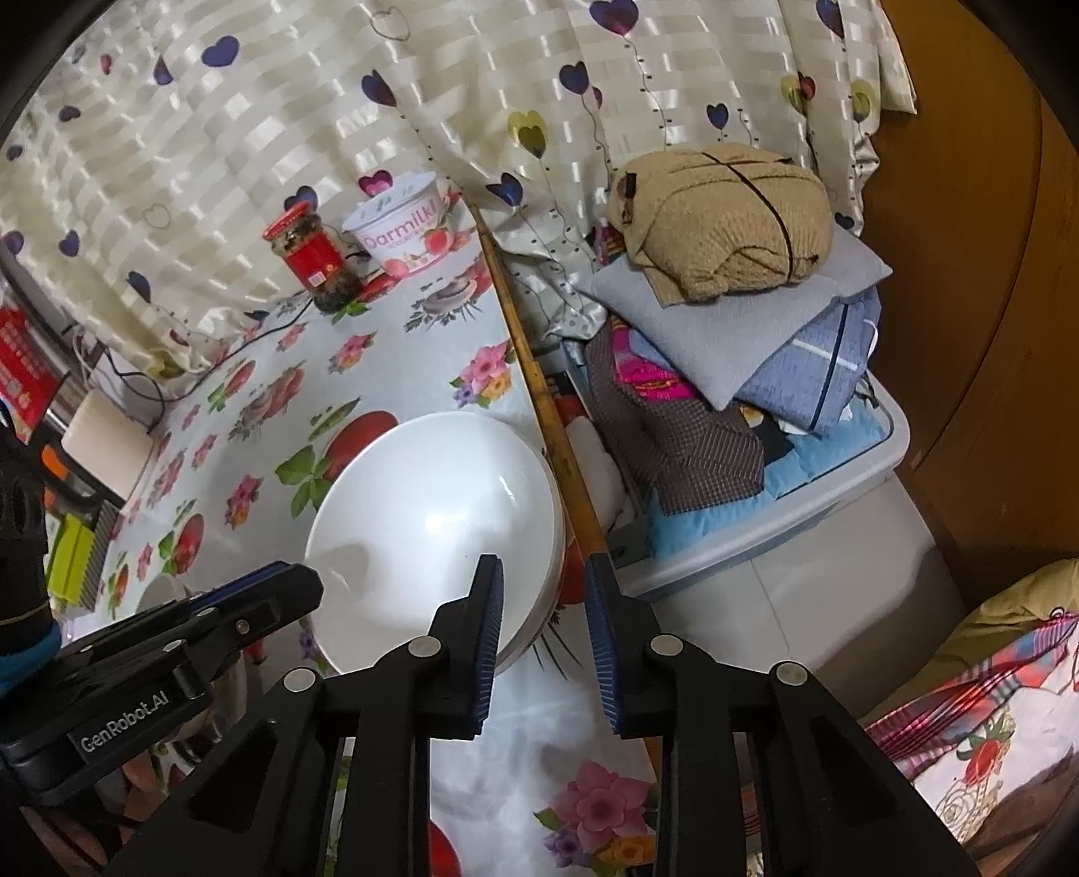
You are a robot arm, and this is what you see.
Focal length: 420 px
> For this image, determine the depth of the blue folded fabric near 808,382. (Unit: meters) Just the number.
0.413
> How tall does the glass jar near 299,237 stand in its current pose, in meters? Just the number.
0.122
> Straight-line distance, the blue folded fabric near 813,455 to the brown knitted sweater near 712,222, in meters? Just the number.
0.318
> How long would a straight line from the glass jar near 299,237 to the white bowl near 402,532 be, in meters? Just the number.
0.367
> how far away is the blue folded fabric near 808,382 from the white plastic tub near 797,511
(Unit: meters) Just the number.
0.163
